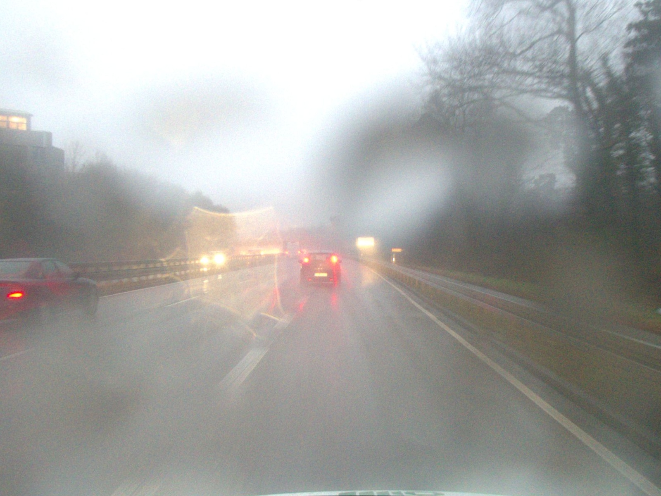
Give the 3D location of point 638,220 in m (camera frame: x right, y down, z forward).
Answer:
(14.78, -1.24, 31.47)

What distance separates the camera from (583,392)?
23.4 ft

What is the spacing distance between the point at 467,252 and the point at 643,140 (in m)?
20.3

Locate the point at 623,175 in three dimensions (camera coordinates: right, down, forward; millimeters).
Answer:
(14191, -3378, 31817)

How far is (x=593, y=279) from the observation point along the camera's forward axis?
24018 millimetres

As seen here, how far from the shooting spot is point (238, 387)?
739 centimetres

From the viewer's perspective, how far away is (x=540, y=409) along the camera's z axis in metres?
6.49

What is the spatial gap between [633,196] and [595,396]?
1092 inches

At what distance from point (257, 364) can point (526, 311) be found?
27.2 feet

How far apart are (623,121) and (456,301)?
18.1 meters

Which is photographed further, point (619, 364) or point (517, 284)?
point (517, 284)

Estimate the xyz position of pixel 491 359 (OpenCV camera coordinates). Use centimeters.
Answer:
(232, 153, 951)

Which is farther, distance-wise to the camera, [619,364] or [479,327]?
[479,327]

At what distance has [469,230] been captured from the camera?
49922mm

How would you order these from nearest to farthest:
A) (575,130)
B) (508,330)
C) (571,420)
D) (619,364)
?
(571,420) < (619,364) < (508,330) < (575,130)

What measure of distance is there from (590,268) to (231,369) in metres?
21.0

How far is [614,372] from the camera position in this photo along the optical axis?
25.1 ft

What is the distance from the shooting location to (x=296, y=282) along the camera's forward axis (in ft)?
85.7

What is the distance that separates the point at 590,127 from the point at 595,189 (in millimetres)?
2824

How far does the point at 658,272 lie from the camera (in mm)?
18773

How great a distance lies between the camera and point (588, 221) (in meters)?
30.7

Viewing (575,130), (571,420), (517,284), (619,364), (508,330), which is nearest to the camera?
(571,420)

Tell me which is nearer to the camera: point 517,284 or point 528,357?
point 528,357
